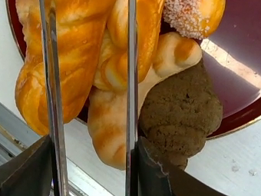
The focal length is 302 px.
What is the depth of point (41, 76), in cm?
20.6
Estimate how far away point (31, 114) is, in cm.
21.4
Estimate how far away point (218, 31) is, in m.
0.28
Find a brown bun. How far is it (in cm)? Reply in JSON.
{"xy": [179, 110], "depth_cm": 23.9}
